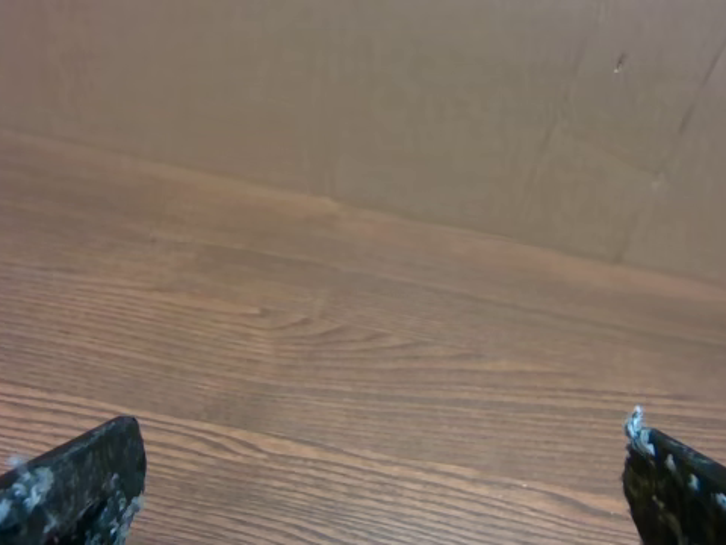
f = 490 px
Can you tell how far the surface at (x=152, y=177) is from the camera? Approximately 22.8 inches.
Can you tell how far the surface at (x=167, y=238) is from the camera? Approximately 18.6 inches.
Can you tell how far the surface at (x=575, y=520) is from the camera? Approximately 11.1 inches.
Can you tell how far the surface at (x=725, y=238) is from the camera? Approximately 23.6 inches.
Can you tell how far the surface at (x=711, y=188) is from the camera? Approximately 22.5 inches.
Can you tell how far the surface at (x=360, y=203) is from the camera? Approximately 24.6 inches.
